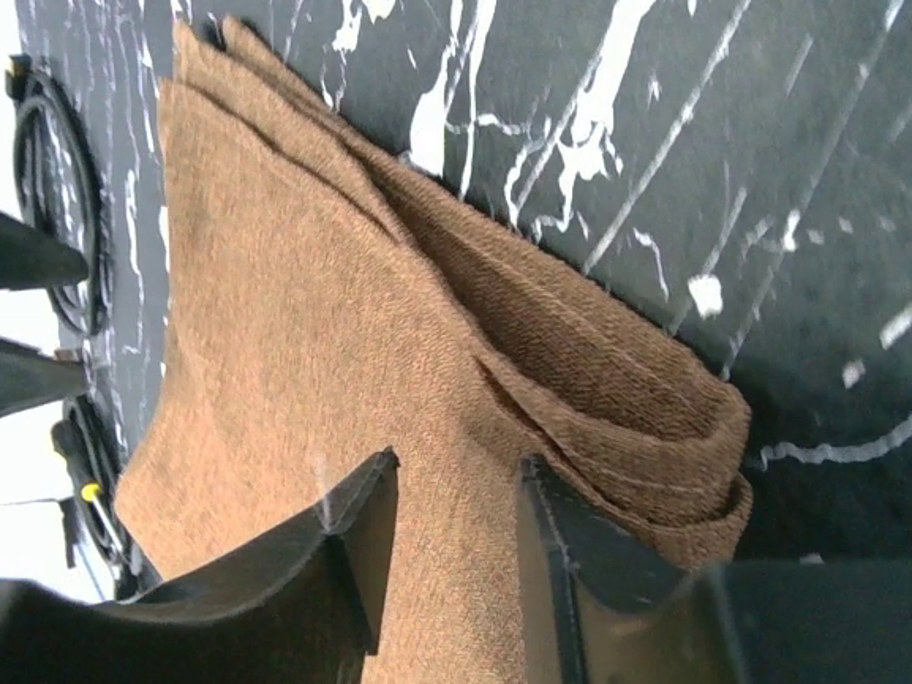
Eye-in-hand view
What forward distance along the gripper's axis separates the fingertips from the plain brown cloth napkin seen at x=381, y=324? -> about 2 in
I'm aiming for the plain brown cloth napkin: left or right from here? -> left
